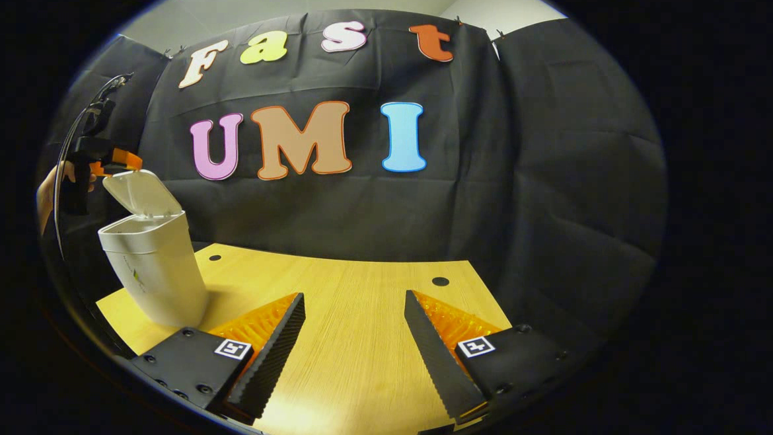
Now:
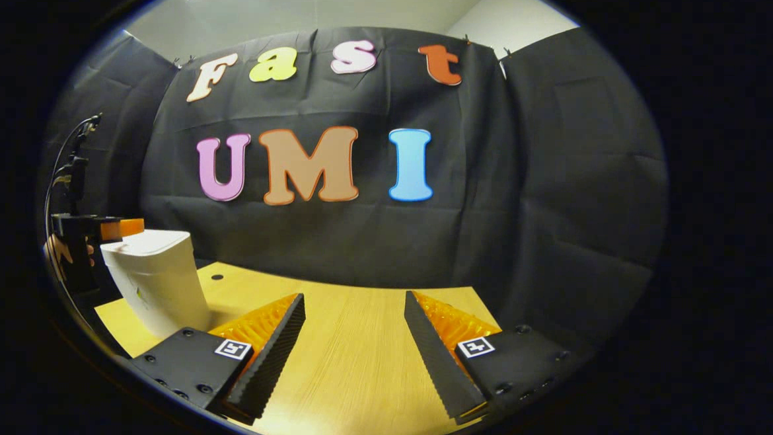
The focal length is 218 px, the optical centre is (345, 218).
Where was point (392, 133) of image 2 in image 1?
[384, 106]
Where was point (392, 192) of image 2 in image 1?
[385, 164]
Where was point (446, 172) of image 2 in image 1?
[439, 144]
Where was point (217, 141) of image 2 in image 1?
[210, 122]
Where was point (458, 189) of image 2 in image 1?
[452, 160]
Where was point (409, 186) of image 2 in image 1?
[403, 157]
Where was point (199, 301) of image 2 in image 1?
[197, 285]
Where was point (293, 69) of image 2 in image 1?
[284, 50]
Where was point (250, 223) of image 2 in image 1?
[245, 200]
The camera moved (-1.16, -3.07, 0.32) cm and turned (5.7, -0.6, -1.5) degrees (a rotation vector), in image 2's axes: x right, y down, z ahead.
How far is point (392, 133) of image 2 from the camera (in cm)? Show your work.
Same point in image 1: (384, 106)
Lens distortion: too large to triangulate
Estimated depth ≈ 67.8 cm
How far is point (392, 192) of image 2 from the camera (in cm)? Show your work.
Same point in image 1: (385, 164)
Lens distortion: too large to triangulate
Estimated depth ≈ 71.1 cm
